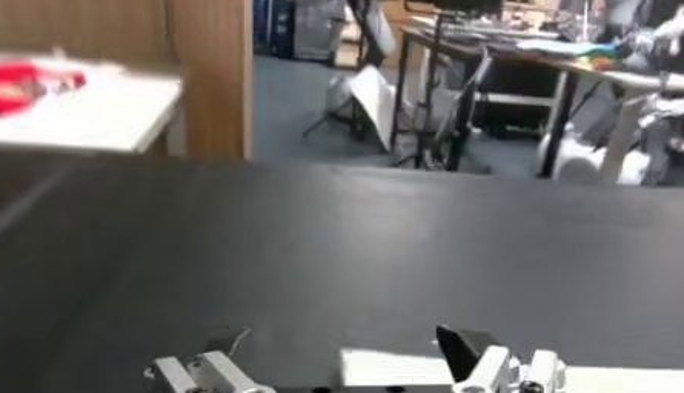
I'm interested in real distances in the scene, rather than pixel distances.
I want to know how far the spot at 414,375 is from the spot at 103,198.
324 mm
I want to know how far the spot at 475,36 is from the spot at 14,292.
2564 mm
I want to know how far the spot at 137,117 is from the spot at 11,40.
717 mm
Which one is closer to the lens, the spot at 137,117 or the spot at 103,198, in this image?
the spot at 103,198
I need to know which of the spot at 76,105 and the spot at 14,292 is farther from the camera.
the spot at 76,105
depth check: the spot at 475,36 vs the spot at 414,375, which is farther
the spot at 475,36
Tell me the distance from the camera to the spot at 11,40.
1199 mm
